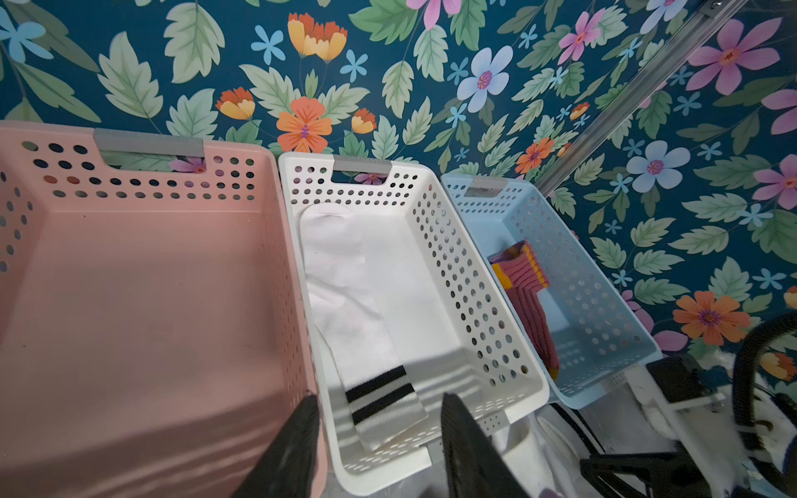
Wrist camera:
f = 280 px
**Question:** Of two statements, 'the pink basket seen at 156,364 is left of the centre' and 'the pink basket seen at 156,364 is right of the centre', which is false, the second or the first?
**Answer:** The second.

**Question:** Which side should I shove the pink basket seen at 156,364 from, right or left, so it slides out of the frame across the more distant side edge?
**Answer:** Left.

